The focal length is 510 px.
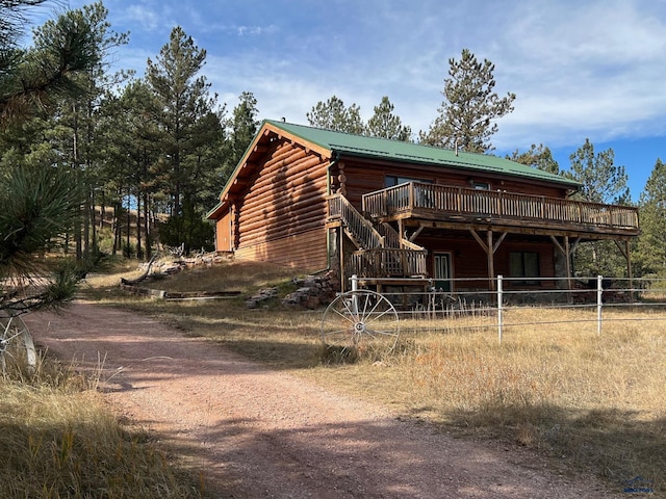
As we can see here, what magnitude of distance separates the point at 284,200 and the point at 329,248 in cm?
473

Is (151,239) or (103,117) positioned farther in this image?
(151,239)

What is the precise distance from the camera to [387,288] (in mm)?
17859

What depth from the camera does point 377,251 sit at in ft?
49.5

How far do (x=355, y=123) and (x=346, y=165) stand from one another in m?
30.3

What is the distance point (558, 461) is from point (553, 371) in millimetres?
3382

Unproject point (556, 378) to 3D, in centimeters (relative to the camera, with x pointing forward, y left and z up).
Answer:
(750, -329, -191)

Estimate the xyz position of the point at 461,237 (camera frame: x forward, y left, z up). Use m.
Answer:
(22.97, -5.80, 0.54)

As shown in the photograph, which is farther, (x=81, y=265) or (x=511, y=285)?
(x=511, y=285)

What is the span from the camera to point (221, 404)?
617cm

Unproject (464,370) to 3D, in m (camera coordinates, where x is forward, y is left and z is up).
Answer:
(7.46, -1.93, -1.78)

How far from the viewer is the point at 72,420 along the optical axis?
4828 mm

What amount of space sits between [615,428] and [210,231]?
30039 mm

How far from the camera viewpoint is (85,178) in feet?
8.88

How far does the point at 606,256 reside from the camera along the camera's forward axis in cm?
4600

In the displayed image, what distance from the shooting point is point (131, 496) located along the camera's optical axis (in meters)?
3.57

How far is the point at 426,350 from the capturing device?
9.20m

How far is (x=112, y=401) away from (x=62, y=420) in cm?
125

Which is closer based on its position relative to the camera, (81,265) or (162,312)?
(81,265)

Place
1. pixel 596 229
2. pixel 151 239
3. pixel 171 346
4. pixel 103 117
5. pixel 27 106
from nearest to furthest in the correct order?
pixel 27 106
pixel 171 346
pixel 596 229
pixel 103 117
pixel 151 239

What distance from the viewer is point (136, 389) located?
6.75 metres

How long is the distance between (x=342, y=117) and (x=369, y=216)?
32324 mm

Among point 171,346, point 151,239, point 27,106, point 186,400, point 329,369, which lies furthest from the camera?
point 151,239
